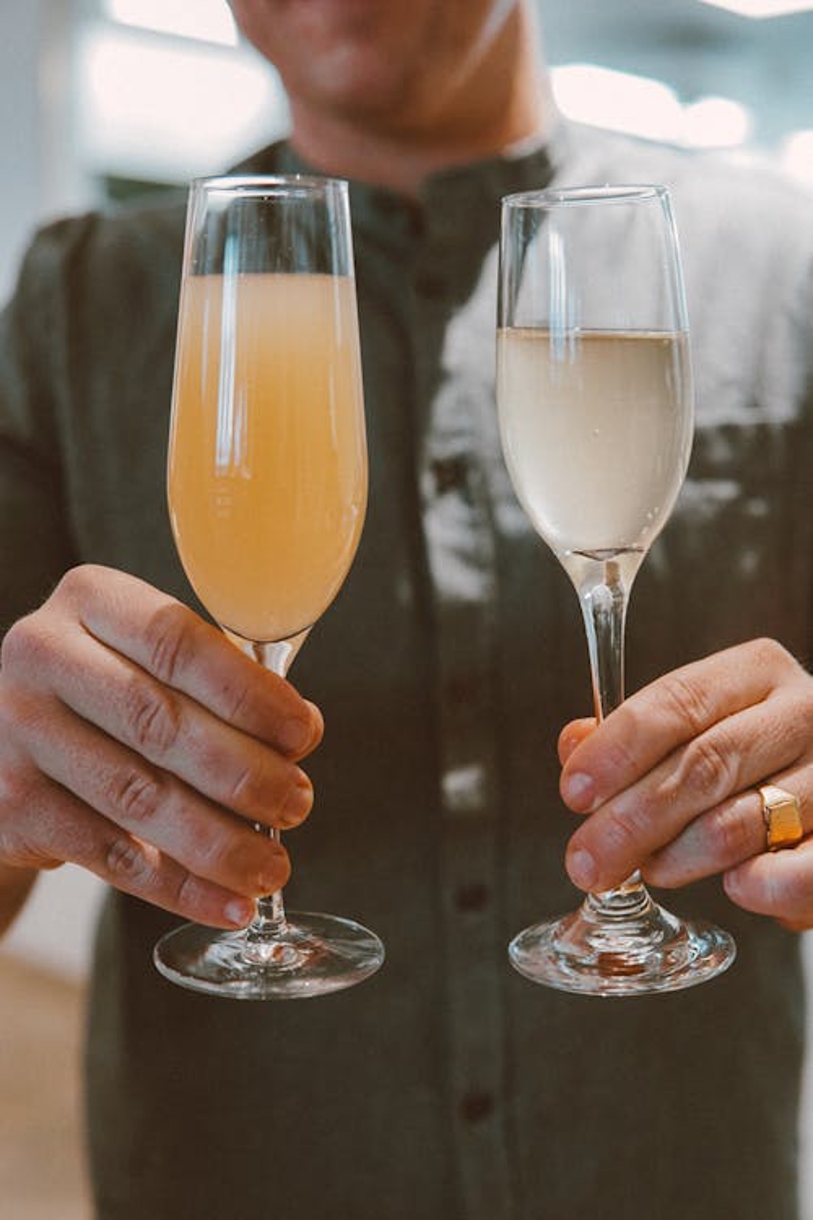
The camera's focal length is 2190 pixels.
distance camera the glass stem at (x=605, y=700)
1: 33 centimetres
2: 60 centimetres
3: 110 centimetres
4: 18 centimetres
2

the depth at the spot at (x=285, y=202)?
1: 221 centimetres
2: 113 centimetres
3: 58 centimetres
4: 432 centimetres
3

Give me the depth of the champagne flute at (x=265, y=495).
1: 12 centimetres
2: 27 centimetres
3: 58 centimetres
3

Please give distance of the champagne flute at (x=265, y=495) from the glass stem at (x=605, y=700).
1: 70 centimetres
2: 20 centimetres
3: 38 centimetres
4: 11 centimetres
4

